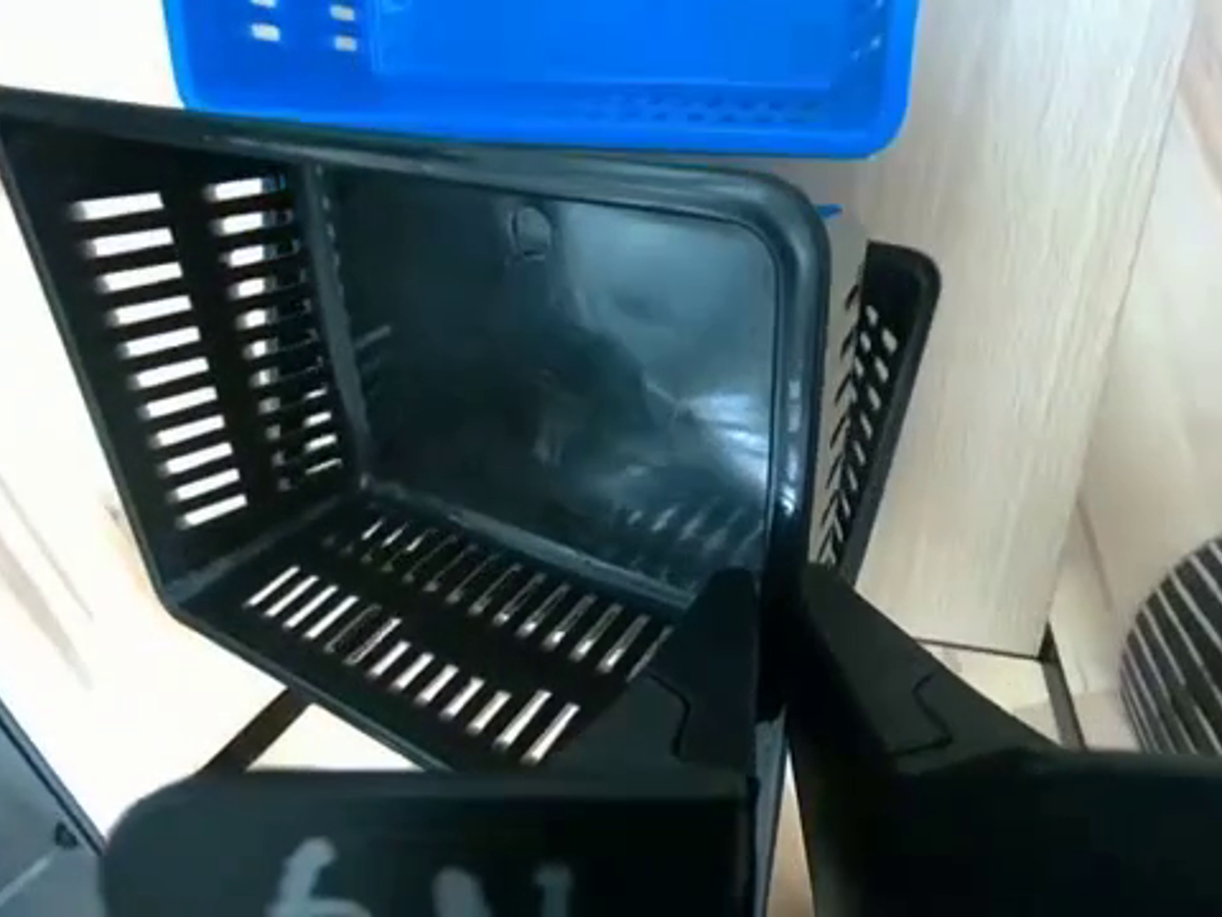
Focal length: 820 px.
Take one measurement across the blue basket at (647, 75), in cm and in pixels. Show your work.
True size: about 14.7 cm
Opposite edges: (176, 78), (907, 78)
Apparent size = 907 - 176 = 731 px
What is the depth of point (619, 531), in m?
0.177
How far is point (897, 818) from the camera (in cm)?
6.2
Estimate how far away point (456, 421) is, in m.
0.186
